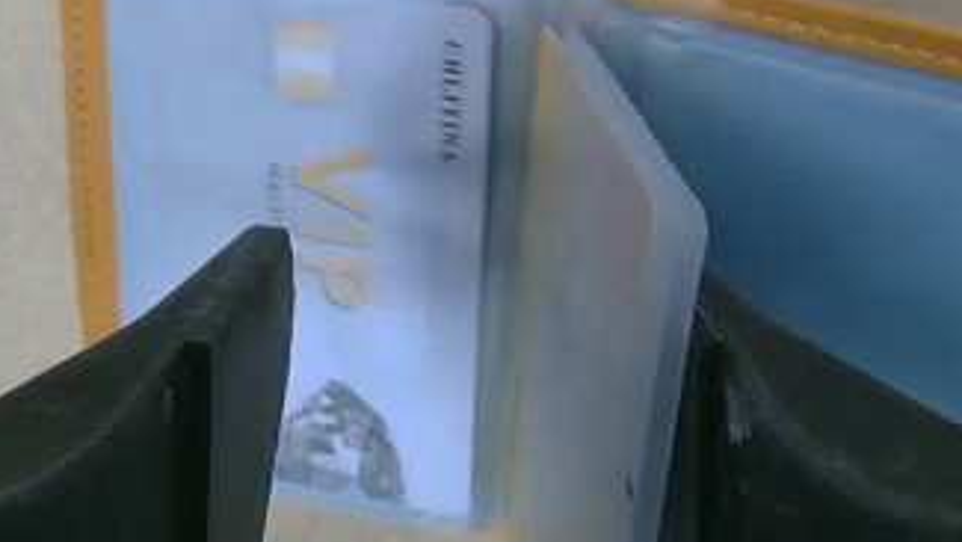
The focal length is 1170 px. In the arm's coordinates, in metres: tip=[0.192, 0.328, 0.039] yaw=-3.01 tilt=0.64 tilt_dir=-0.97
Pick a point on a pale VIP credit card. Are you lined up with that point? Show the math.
Pale VIP credit card: pixel (341, 205)
Spot straight below the gripper: (502, 195)
Gap right in the image: about -0.025 m
Gap up in the image: about -0.005 m
Image right, in the arm's axes = (cos(yaw), sin(yaw)) = (cos(-3.01), sin(-3.01)) = (-0.991, -0.131)
Image up, in the arm's axes = (-sin(yaw), cos(yaw)) = (0.131, -0.991)
Move = gap right * image right + gap up * image up = -0.025 * (-0.991, -0.131) + (-0.005) * (0.131, -0.991) = (0.024, 0.008) m
Target = tip + move = (0.192, 0.328) + (0.024, 0.008) = (0.216, 0.336) m
Distance to move = sqrt(0.024^2 + 0.008^2) = 0.025 m
Lined up (within 0.02 m)? 0.025 >= 0.02, so no
